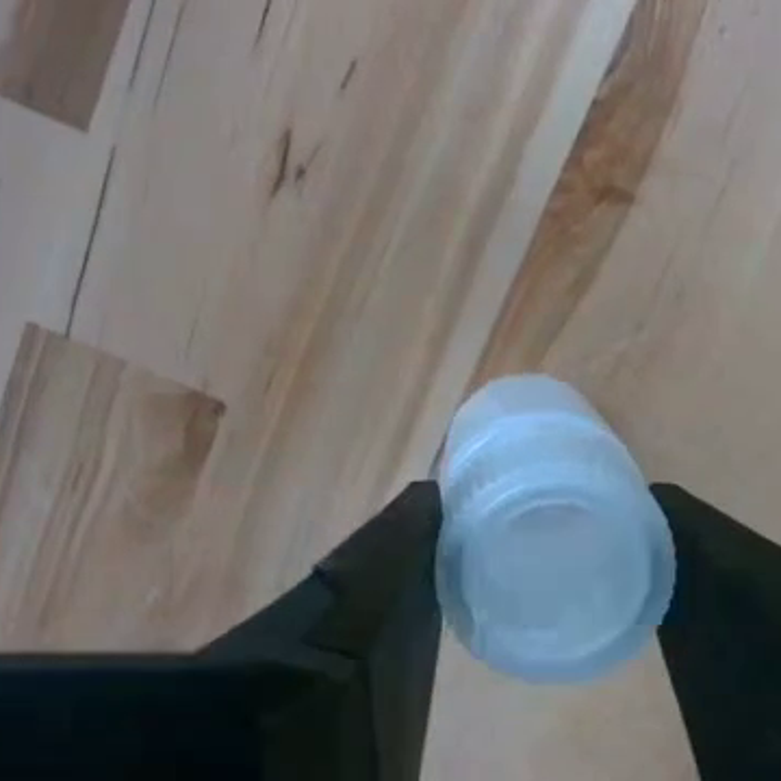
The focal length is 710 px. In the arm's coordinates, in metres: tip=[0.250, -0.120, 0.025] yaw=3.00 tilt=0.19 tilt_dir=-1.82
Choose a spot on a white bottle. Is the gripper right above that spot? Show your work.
White bottle: at (554, 556)
Spot straight below the gripper: (557, 519)
Error right in the picture ~ -0.003 m
Error up in the picture ~ 0.002 m
Picture right, in the arm's axes = (cos(yaw), sin(yaw)) = (cos(3.00), sin(3.00)) = (-0.990, 0.141)
Picture up, in the arm's axes = (-sin(yaw), cos(yaw)) = (-0.141, -0.990)
Move = error right * picture right + error up * picture up = -0.003 * (-0.990, 0.141) + 0.002 * (-0.141, -0.990) = (0.003, -0.002) m
Goal = tip + move = (0.250, -0.120) + (0.003, -0.002) = (0.253, -0.122) m
Distance to move = sqrt(0.003**2 + (-0.002)**2) = 0.004 m
Lined up (within 0.02 m)? 0.004 < 0.02, so yes
